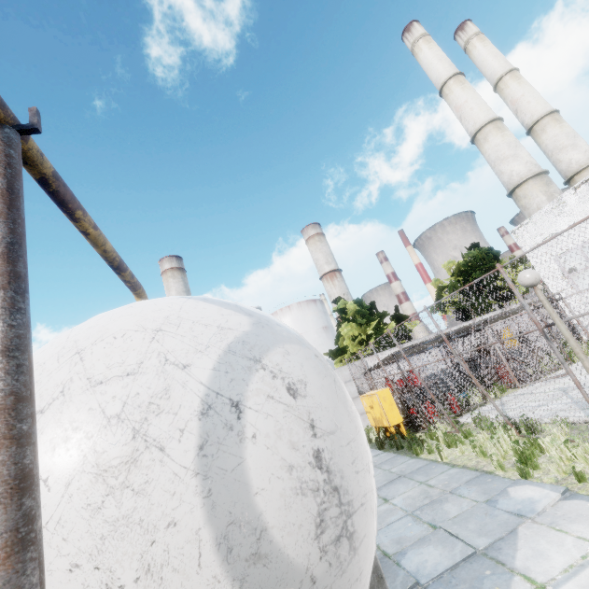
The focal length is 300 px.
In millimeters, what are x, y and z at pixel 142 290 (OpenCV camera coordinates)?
(-1699, -35, 3329)

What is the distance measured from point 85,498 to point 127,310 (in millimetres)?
1328

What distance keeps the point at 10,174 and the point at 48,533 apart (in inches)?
63.0

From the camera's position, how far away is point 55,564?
1.28 m

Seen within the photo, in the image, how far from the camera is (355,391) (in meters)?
17.5

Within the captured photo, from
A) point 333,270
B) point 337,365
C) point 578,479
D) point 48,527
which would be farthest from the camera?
point 333,270

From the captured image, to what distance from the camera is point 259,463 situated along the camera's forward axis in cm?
163

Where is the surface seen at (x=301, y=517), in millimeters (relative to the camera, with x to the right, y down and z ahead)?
(40, 1224, 1637)

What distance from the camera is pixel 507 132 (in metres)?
24.9

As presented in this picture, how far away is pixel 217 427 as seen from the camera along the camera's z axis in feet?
5.37

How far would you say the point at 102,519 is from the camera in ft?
4.41

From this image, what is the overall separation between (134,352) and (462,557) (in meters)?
5.37

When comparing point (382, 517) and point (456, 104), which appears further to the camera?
point (456, 104)

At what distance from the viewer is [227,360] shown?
1.95 metres

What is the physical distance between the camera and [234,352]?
2028mm

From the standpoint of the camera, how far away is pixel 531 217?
1824cm

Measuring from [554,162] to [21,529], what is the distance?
126 ft

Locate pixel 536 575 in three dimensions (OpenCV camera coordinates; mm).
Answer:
(2887, 3364, 3583)

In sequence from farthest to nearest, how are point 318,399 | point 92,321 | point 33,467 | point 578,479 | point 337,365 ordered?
point 337,365 → point 578,479 → point 92,321 → point 318,399 → point 33,467

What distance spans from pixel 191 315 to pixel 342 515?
1652 mm

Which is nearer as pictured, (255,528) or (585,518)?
(255,528)

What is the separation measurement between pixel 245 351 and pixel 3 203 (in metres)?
1.44

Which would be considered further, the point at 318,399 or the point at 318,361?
the point at 318,361
